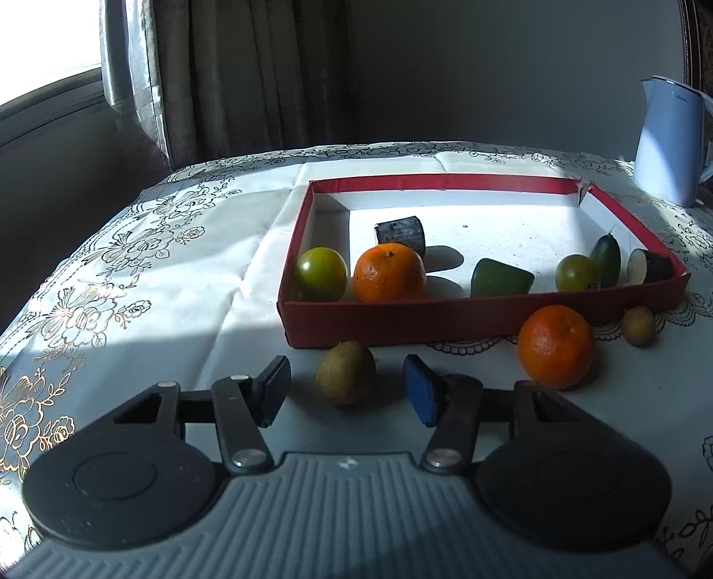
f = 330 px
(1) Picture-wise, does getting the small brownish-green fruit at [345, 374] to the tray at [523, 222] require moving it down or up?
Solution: Up.
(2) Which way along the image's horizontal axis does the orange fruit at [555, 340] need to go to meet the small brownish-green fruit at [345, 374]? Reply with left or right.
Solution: Left.
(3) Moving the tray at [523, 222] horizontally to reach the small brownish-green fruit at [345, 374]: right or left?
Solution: Left.
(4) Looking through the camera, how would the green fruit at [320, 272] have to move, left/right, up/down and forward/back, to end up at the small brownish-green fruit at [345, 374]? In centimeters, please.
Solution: Right 1.5 cm / down 4.6 cm / back 5.2 cm.
